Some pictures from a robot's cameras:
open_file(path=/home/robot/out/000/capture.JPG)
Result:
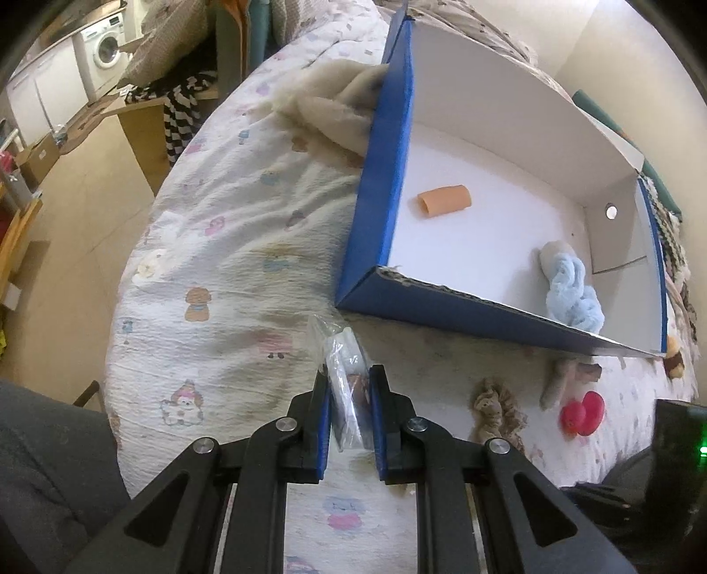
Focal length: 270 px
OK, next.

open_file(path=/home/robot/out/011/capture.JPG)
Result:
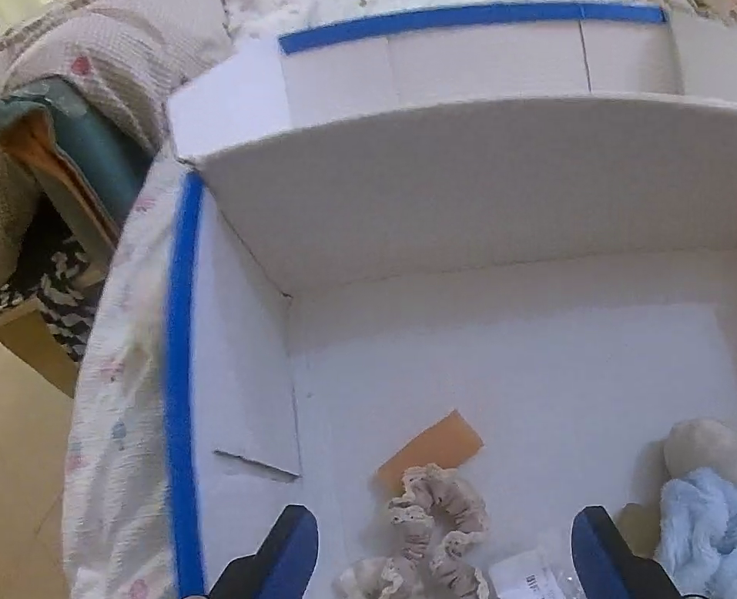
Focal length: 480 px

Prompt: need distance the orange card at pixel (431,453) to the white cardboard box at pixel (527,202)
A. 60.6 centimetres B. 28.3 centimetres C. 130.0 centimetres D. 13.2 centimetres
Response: D

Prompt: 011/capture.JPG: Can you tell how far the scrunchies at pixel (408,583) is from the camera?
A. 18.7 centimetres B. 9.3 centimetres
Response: A

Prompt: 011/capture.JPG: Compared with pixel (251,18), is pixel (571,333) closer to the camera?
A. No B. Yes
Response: B

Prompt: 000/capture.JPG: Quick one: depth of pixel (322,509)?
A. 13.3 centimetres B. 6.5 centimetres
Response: A

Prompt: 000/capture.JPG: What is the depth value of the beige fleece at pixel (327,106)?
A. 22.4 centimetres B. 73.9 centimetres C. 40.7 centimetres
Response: A

